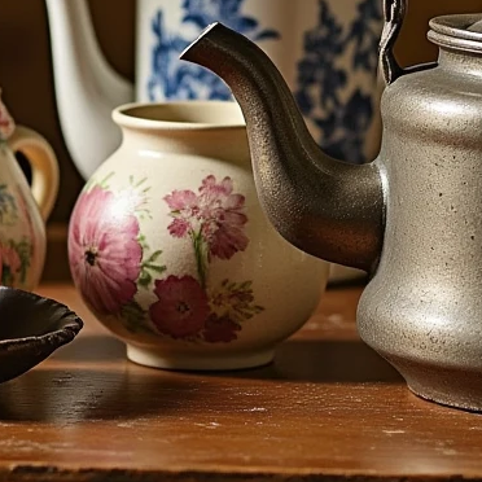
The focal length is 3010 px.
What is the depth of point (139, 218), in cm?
113.2
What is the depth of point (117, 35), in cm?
155.6
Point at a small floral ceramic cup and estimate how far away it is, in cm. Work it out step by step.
Location: (188, 244)
Edges: (130, 106), (241, 369)
Apparent size = sqrt((241 - 130)**2 + (369 - 106)**2) = 285 px
Actual size ~ 10.7 cm
Distance = focal length * actual size / apparent size = 3010 * 10.7 / 285 = 113.0 cm
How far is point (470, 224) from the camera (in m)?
1.057
